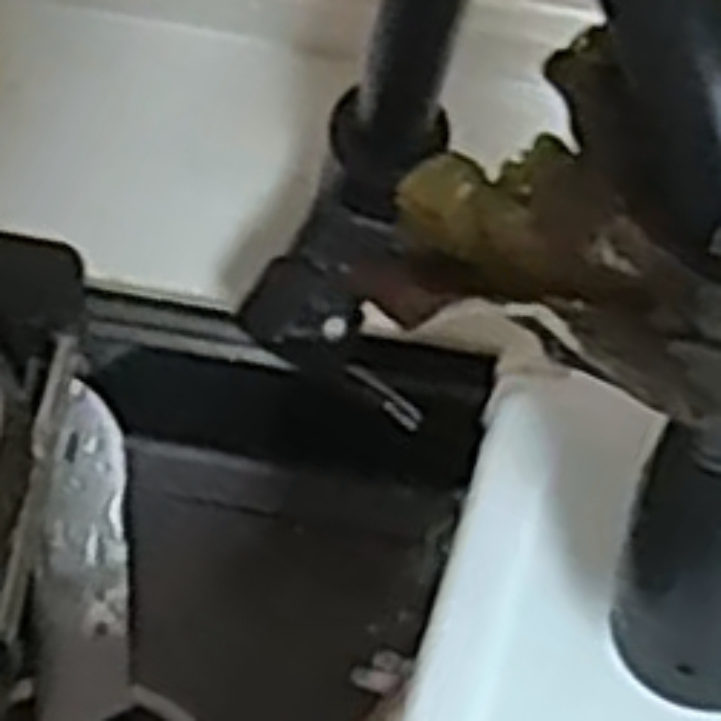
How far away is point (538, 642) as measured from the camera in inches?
20.63

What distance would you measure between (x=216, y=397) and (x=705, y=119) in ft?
1.848

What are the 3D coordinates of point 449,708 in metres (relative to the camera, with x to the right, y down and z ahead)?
(0.026, 0.102, 0.511)

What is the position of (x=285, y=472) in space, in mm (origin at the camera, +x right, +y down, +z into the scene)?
(-40, 60, 926)

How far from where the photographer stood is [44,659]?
2.721 ft

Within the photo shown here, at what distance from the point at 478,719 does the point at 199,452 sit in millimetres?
424

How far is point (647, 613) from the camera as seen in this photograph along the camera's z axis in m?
0.451

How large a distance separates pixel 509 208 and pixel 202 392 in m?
0.507

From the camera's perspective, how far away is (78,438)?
0.856 m

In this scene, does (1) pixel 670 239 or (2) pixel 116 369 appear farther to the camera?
(2) pixel 116 369

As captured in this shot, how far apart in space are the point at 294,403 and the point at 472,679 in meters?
0.400

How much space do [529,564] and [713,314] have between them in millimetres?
195

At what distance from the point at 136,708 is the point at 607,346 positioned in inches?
19.56

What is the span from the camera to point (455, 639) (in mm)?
521

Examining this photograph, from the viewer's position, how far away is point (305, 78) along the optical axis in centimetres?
73.7

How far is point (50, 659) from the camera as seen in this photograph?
83.0 centimetres

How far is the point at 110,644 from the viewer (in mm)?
838

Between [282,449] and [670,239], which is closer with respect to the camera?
[670,239]

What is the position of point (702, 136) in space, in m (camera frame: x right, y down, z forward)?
(0.070, -0.046, 0.360)

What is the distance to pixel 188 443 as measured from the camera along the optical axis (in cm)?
91.0
